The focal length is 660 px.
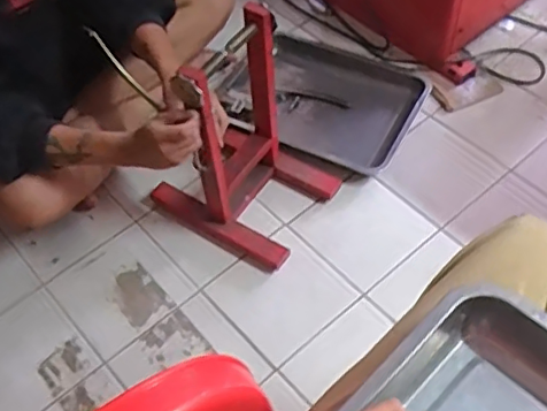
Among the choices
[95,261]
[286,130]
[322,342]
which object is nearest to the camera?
[322,342]

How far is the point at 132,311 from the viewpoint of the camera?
1191 mm

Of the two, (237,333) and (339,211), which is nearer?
(237,333)

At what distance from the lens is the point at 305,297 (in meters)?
1.210

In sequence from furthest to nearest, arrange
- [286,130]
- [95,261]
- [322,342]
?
[286,130] → [95,261] → [322,342]

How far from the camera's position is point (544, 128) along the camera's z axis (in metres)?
1.474

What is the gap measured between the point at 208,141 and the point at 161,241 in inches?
12.15

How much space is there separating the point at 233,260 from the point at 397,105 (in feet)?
1.836

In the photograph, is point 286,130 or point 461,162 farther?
point 286,130

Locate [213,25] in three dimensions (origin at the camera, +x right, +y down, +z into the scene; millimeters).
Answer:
(-136, -404, 1502)

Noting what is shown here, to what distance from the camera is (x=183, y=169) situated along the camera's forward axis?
1.374 meters

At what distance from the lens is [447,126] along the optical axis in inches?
57.87

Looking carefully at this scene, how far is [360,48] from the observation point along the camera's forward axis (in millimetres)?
1715

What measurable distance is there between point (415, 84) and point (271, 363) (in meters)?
0.760

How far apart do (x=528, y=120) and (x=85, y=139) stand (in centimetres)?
96.9

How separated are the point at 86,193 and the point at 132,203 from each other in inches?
3.88

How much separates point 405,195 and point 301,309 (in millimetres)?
326

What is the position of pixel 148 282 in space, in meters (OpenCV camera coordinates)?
(-0.234, 0.145, 1.242)

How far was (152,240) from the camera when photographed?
1319mm

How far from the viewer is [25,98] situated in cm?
112.6

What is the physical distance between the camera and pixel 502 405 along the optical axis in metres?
0.522

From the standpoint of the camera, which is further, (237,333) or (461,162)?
(461,162)

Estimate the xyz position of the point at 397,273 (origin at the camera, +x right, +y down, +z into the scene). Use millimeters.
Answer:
(228, 125, 1226)
